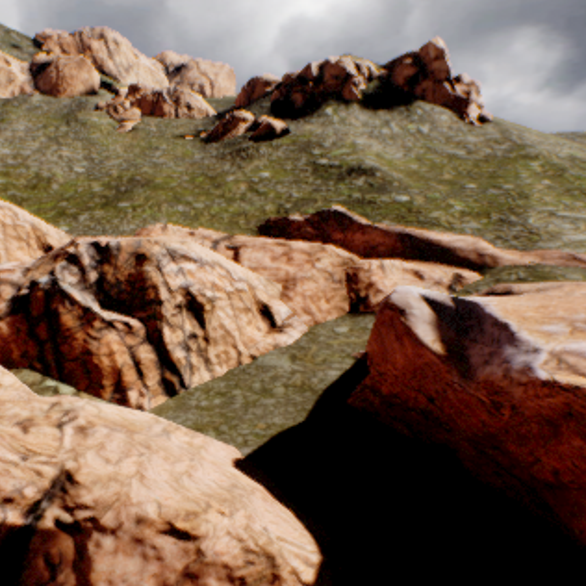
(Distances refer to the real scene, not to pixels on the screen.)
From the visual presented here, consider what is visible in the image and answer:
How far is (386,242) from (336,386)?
15382 millimetres

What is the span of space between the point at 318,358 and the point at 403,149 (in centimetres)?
4220

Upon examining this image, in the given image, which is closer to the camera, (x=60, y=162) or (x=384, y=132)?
(x=60, y=162)

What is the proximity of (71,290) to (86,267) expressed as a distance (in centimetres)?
200

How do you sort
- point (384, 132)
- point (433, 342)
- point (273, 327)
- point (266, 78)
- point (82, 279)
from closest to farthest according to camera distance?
1. point (433, 342)
2. point (82, 279)
3. point (273, 327)
4. point (384, 132)
5. point (266, 78)

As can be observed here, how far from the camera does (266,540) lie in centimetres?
1493

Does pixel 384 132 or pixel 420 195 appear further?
pixel 384 132

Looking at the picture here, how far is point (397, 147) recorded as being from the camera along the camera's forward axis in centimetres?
6699

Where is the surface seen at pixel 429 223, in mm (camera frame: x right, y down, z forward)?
(9301, -4607, 46833)

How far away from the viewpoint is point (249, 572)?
14.3m

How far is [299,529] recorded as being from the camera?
641 inches

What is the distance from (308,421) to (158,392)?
673 cm

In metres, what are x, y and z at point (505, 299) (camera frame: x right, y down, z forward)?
(6.19, 0.37, 19.72)

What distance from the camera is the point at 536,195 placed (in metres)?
51.6

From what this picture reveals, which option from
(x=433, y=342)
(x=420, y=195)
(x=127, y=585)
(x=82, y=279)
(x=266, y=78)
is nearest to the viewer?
(x=127, y=585)

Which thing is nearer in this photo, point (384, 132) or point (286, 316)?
point (286, 316)

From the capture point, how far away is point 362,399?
79.4 ft

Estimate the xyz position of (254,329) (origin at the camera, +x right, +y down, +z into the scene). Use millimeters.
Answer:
(-2014, 1892, 30424)

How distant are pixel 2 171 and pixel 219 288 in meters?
42.6

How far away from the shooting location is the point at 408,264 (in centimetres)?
3658

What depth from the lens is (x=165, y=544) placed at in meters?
14.6

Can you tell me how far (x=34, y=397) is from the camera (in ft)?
71.6

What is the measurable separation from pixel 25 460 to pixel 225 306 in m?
14.5
